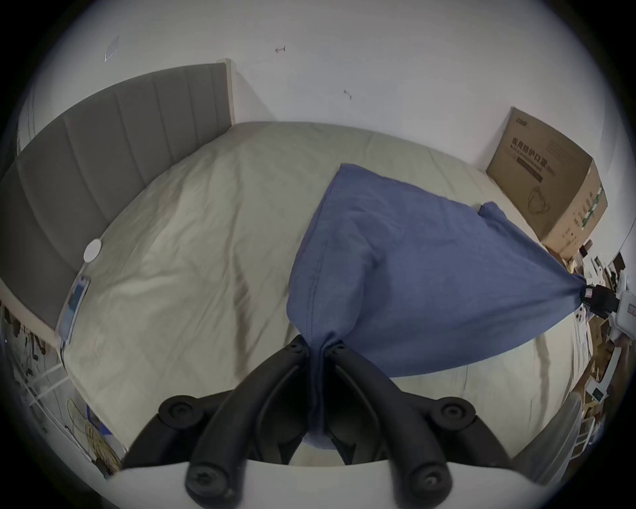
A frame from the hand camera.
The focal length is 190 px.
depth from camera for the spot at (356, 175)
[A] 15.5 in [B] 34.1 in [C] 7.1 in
[A]
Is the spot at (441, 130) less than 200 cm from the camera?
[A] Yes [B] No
[A]
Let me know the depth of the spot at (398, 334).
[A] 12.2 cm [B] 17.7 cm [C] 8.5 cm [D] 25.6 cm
[B]
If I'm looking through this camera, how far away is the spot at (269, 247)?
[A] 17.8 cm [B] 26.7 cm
[B]
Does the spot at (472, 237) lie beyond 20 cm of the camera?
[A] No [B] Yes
[B]
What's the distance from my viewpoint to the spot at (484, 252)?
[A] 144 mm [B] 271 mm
[B]
